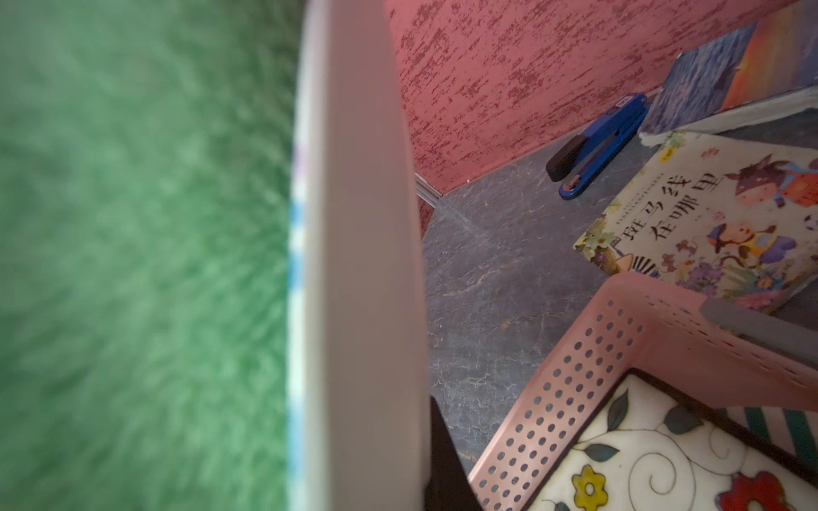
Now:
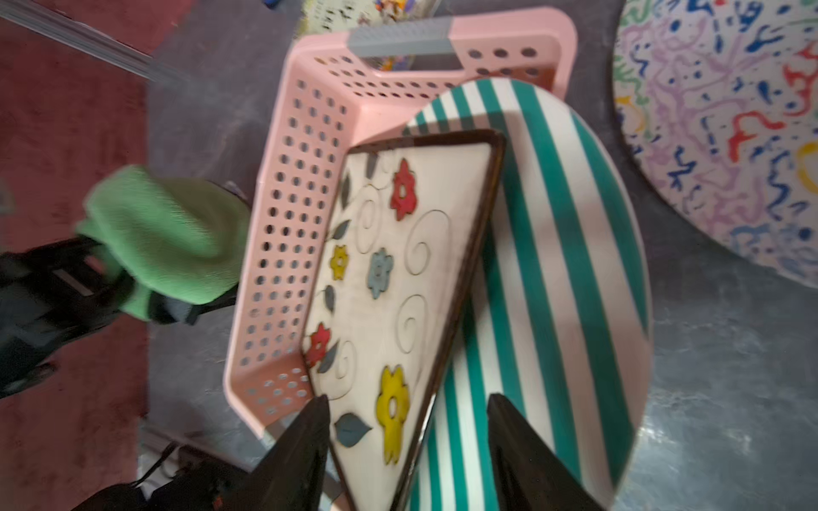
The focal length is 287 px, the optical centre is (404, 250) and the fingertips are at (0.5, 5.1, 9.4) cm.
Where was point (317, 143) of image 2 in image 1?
[602, 352]
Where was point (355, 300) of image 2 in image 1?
out of view
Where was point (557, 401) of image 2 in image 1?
out of view
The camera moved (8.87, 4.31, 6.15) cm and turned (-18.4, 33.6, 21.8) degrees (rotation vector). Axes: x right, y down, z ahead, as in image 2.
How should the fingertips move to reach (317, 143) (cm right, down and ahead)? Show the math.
Match in image 1: (602, 352)
Lens distortion: small
Corrected for the turn = (602, 352) rotated by (18.4, -33.6, -21.8) degrees = (411, 211)
Shift in x = 411 - 317 = 94 px
Pixels from centre = 411 - 404 = 7 px
Depth = (focal length * move right - pixels from centre * move ahead) / shift = (287 * 8.87 - 7 * 6.15) / 94 = (2545.69 - 43.05) / 94 = 2502.64 / 94 = 26.6 cm
Right of the camera ~ -8.1 cm
Down from the camera ~ -9.3 cm
Offset = (right, down, depth) - fingertips = (-8.1, -9.3, 26.6) - (0.5, 5.1, 9.4) = (-8.6, -14.4, 17.2) cm
If I closed now, would that point be between the fingertips? no
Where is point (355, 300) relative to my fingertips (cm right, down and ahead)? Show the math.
Match in image 1: out of view, so can't triangulate
Depth by eye ~ 23.9 cm
Right of the camera ~ -4.0 cm
Down from the camera ~ 3.9 cm
Offset = (right, down, depth) - fingertips = (-4.0, 3.9, 23.9) - (0.5, 5.1, 9.4) = (-4.5, -1.2, 14.5) cm
If I closed now, would that point be between the fingertips? no
